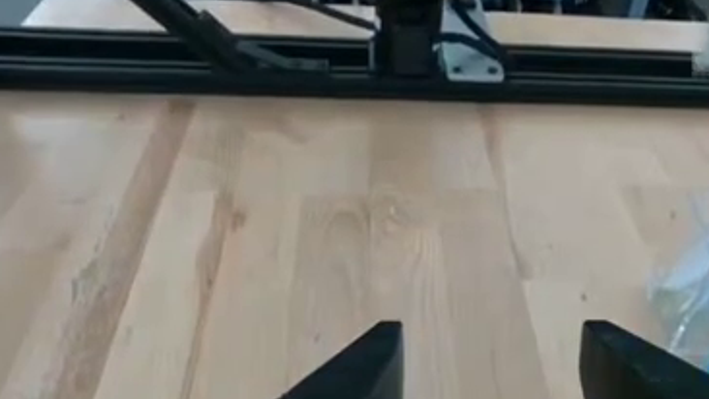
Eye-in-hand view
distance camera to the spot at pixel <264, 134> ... 50cm.
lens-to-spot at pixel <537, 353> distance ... 34cm.
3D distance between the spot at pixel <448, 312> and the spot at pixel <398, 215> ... 9cm.
